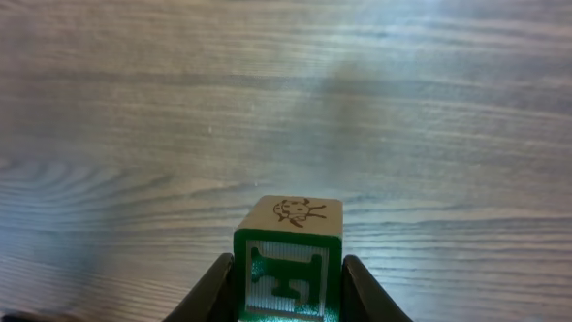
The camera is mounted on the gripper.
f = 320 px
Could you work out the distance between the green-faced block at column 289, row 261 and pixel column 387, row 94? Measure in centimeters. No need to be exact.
around 18 cm
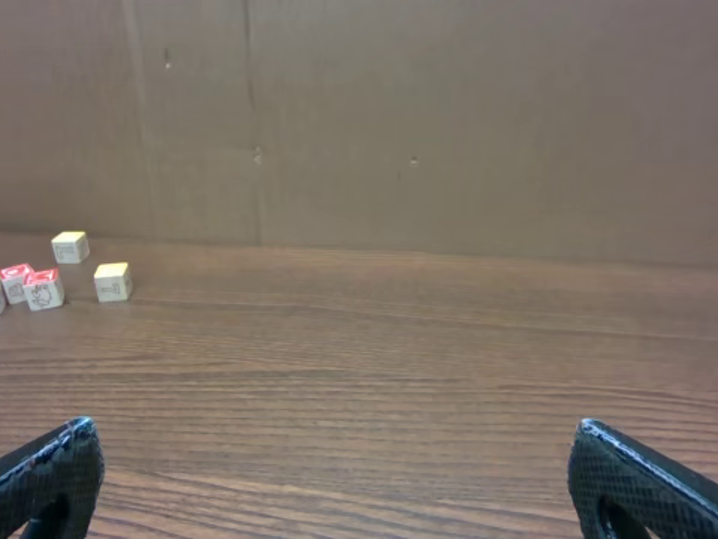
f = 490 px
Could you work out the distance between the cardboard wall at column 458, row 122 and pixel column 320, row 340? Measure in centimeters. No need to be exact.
around 30 cm
